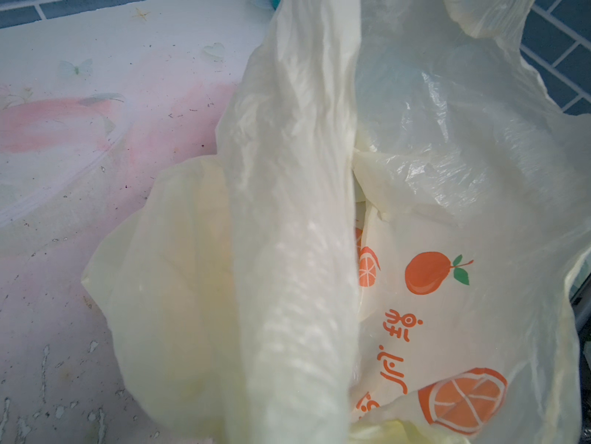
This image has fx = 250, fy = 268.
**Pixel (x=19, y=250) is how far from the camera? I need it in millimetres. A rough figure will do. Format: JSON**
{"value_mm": 216}

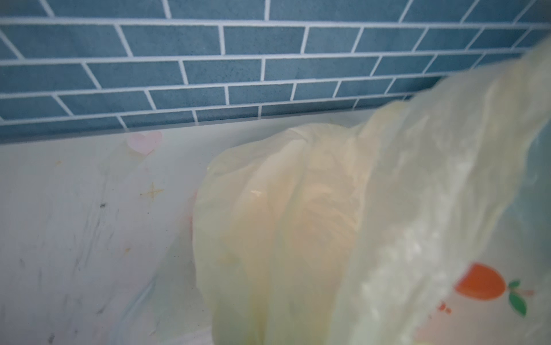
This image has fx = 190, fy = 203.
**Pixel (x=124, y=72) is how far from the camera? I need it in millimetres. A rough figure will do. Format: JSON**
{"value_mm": 269}

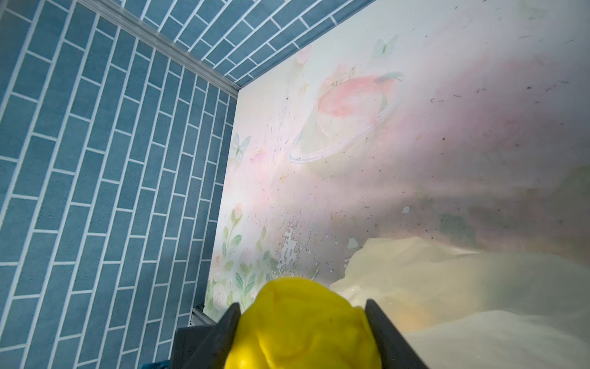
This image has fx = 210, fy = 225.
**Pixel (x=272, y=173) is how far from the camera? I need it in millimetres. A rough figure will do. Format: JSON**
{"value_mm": 538}

